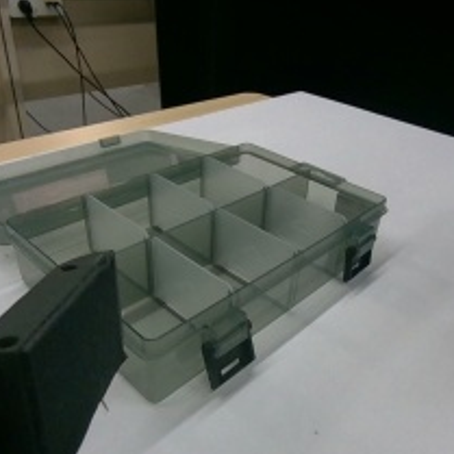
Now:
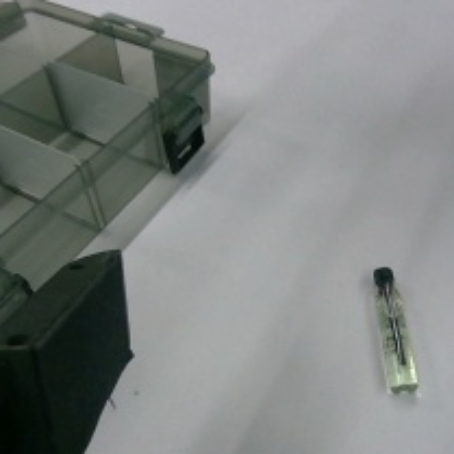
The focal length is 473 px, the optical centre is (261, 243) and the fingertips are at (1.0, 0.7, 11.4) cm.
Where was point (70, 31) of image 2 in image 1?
[275, 170]
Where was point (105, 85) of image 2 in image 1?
[308, 207]
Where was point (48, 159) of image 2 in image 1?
[268, 246]
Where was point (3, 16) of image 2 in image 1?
[229, 153]
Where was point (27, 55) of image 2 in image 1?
[252, 178]
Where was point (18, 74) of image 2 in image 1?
[246, 190]
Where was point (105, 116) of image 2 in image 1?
[300, 229]
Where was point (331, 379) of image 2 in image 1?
out of view
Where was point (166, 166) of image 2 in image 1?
[339, 274]
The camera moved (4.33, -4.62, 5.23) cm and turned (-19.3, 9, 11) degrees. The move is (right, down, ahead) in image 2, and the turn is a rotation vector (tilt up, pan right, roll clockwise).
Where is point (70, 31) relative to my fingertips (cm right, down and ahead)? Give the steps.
Same point in image 1: (275, 170)
Lens distortion: small
With the camera's turn undone = (275, 170) rotated by (19.3, -9, -11) degrees = (164, -4)
Shift in x = 164 - 70 = 94 px
Pixels from centre = 164 - 261 = -97 px
Depth = (focal length * move right - pixels from centre * move ahead) / shift = (473 * 4.33 - (-97) * 5.23) / 94 = (2048.09 - (-507.31)) / 94 = 2555.4 / 94 = 27.2 cm
Right of the camera = (x - centre x) * depth / focal length = (70 - 261) * 27.2 / 473 = -11.0 cm
Down from the camera = (y - centre y) * depth / focal length = (31 - 243) * 27.2 / 473 = -12.2 cm
From the fingertips = (right, down, depth) - fingertips = (-11.0, -12.2, 27.2) - (1.0, 0.7, 11.4) = (-12.0, -12.9, 15.8) cm
Is that point where the fingertips would close? no
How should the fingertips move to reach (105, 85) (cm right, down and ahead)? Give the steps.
Same point in image 1: (308, 207)
Lens distortion: small
With the camera's turn undone = (308, 207) rotated by (19.3, -9, -11) degrees = (209, 35)
Shift in x = 209 - 105 = 104 px
Pixels from centre = 209 - 261 = -52 px
Depth = (focal length * move right - pixels from centre * move ahead) / shift = (473 * 4.33 - (-52) * 5.23) / 104 = (2048.09 - (-271.96)) / 104 = 2320.05 / 104 = 22.3 cm
Right of the camera = (x - centre x) * depth / focal length = (105 - 261) * 22.3 / 473 = -7.4 cm
Down from the camera = (y - centre y) * depth / focal length = (85 - 243) * 22.3 / 473 = -7.4 cm
From the fingertips = (right, down, depth) - fingertips = (-7.4, -7.4, 22.3) - (1.0, 0.7, 11.4) = (-8.4, -8.1, 10.9) cm
Is that point where the fingertips would close? no
